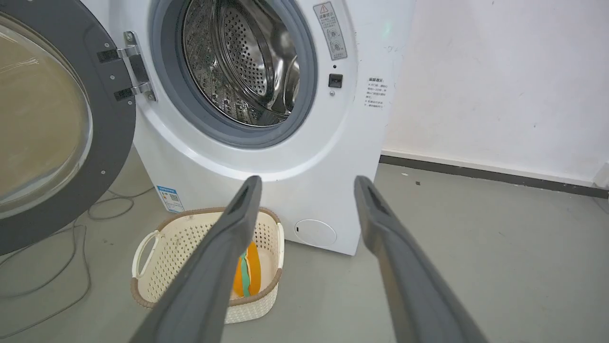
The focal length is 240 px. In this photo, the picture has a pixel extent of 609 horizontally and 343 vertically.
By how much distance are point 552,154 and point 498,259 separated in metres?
0.503

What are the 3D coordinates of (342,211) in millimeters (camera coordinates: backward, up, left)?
(-539, -97, -95)

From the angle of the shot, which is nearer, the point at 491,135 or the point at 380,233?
the point at 380,233

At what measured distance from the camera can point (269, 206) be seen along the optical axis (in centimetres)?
59.7

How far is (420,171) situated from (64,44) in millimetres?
1099

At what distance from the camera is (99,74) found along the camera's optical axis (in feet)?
1.344

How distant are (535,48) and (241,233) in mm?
1005

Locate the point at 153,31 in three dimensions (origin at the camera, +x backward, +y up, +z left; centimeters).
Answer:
(-42.4, 25.8, 27.6)

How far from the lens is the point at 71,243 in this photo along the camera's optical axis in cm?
69.4

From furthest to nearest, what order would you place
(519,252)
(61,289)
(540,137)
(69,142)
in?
(540,137), (519,252), (61,289), (69,142)

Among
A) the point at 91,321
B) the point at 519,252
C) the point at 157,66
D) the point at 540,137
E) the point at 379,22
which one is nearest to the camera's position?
the point at 379,22

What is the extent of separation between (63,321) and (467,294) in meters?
0.984

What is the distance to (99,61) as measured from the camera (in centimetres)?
40.3

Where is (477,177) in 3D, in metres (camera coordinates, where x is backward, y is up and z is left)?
(-0.934, -0.034, -0.719)

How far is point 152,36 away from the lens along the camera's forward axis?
1.418ft

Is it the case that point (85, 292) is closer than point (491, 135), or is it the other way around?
point (85, 292)

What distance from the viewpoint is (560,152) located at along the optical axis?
2.620 feet

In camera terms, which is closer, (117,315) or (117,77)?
(117,77)

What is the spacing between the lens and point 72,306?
1.784 ft

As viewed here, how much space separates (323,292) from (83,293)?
61.6cm

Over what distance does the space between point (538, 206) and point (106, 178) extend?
4.316ft

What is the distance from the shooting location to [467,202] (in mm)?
833

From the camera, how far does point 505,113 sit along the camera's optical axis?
0.779 meters
